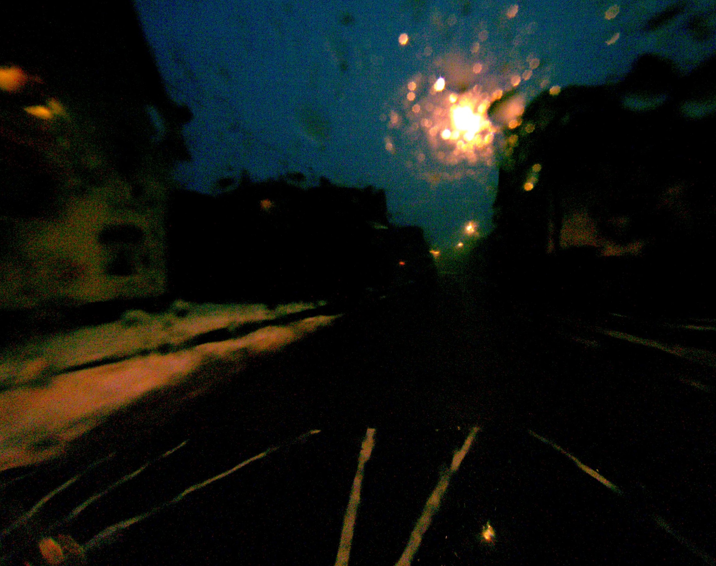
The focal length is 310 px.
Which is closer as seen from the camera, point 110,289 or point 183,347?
point 183,347

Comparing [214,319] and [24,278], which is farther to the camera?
[214,319]

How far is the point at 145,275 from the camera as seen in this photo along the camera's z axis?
9.69 m

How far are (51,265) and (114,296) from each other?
6.37 feet

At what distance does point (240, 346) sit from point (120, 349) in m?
2.02

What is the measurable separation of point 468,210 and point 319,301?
45.5 feet

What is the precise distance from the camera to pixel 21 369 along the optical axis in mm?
4813

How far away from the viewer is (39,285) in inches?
254

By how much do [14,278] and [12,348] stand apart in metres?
1.27

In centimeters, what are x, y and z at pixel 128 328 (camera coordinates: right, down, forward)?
(-537, 105, 751)

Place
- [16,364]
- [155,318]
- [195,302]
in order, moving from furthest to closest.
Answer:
[195,302] > [155,318] > [16,364]

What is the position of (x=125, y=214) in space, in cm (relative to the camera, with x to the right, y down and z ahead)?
(-641, -188, 873)

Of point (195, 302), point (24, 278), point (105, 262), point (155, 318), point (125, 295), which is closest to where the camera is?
point (24, 278)

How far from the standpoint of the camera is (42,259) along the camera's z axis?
650cm

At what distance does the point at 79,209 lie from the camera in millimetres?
7253

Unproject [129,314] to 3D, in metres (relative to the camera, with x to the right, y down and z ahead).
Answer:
(-6.43, 0.87, 9.01)

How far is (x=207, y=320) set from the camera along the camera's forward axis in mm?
8767

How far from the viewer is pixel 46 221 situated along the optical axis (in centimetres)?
520

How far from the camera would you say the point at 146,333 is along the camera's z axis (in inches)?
279

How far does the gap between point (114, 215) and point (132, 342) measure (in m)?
4.16

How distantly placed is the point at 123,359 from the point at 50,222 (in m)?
2.50

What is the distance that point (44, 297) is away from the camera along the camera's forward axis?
21.6 feet

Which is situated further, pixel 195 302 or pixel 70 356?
pixel 195 302
